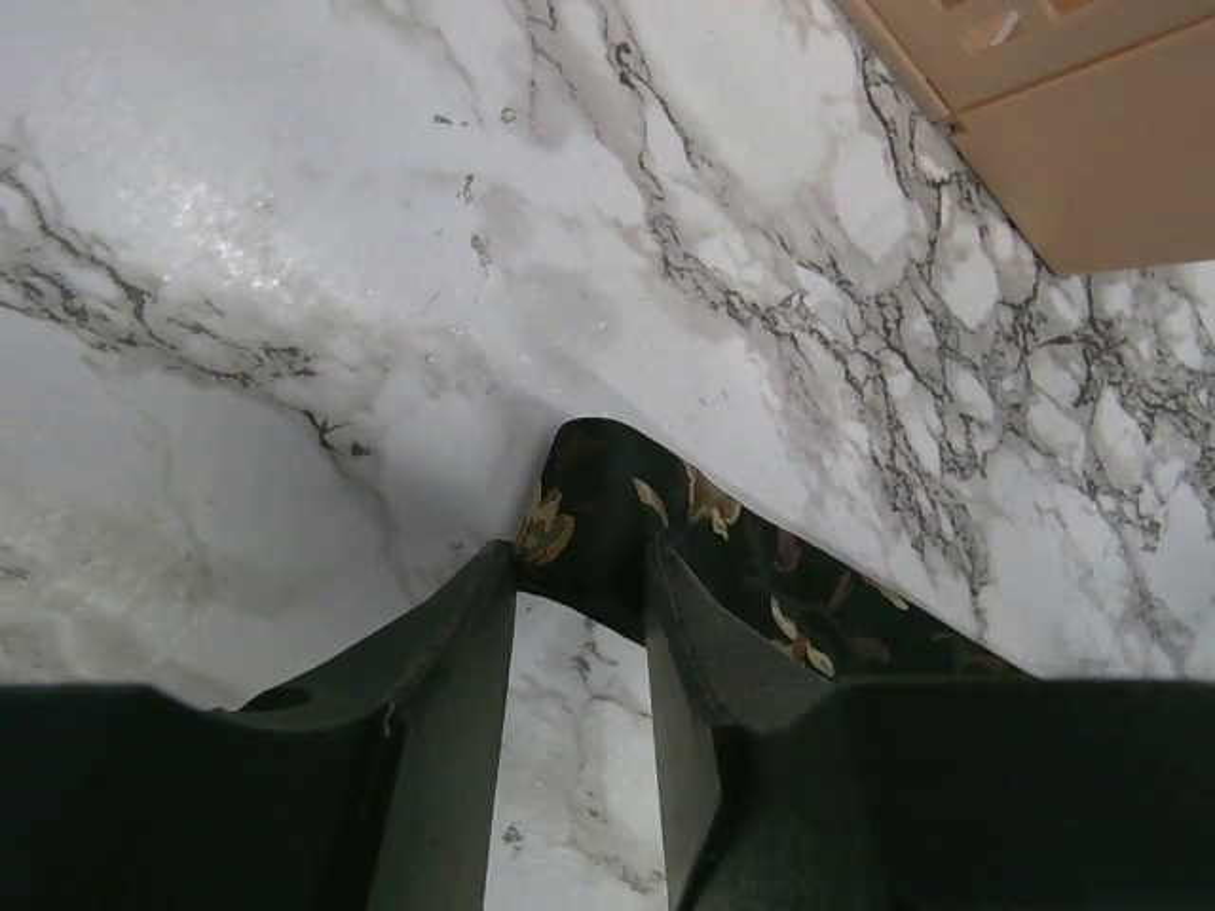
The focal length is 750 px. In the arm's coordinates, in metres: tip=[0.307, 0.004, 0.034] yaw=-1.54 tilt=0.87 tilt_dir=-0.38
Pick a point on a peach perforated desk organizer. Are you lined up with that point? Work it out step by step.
Peach perforated desk organizer: at (1077, 103)
Going straight down, the gripper lands at: (571, 554)
Gap right in the picture ≈ 0.118 m
Gap up in the picture ≈ 0.100 m
Picture right, in the arm's axes = (cos(yaw), sin(yaw)) = (cos(-1.54), sin(-1.54)) = (0.031, -1.000)
Picture up, in the arm's axes = (-sin(yaw), cos(yaw)) = (1.000, 0.031)
Move = gap right * picture right + gap up * picture up = 0.118 * (0.031, -1.000) + 0.100 * (1.000, 0.031) = (0.104, -0.115) m
Goal = tip + move = (0.307, 0.004) + (0.104, -0.115) = (0.411, -0.111) m
Length of the move = sqrt(0.104^2 + (-0.115)^2) = 0.155 m
Lined up (within 0.02 m)? 0.155 >= 0.02, so no
